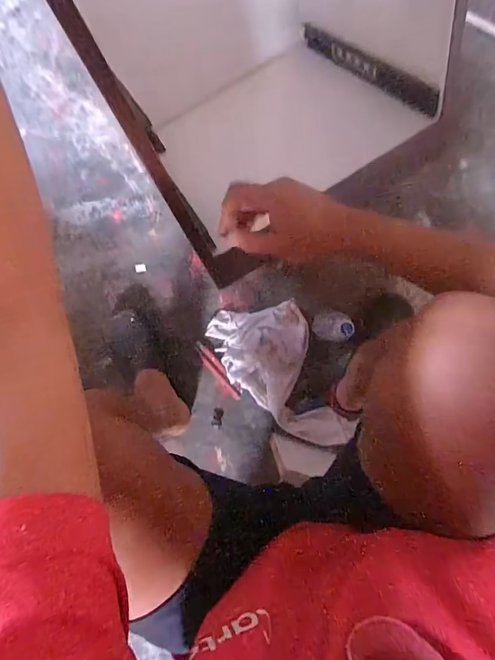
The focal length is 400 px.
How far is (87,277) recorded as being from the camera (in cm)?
85.3

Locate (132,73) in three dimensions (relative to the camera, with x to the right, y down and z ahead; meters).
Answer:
(-0.207, -0.463, 0.721)

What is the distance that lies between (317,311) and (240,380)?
22.6 cm

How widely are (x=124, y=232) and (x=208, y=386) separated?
0.38m

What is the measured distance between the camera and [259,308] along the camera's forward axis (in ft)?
2.85

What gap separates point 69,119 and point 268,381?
70.8cm

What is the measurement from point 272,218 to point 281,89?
0.42 meters

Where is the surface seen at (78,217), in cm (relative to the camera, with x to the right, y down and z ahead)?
(-36.2, -24.0, 84.9)

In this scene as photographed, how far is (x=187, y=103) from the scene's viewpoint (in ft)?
2.44

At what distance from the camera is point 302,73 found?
70.0 centimetres

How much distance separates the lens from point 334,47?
2.295 feet

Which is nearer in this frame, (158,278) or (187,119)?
(187,119)

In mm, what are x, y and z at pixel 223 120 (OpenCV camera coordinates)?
(-45, -398, 757)

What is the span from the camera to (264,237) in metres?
0.45

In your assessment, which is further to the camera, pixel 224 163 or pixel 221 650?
pixel 224 163

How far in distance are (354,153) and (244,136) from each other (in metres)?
0.21

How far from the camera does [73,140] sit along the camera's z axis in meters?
0.86

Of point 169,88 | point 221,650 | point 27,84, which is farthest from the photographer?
point 27,84

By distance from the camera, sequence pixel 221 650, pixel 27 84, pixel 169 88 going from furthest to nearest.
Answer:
pixel 27 84 > pixel 169 88 > pixel 221 650

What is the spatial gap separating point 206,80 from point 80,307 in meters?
0.51

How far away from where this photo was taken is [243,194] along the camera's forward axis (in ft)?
1.42

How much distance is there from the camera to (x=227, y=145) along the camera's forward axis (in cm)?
77.5

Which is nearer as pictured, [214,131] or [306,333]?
[214,131]
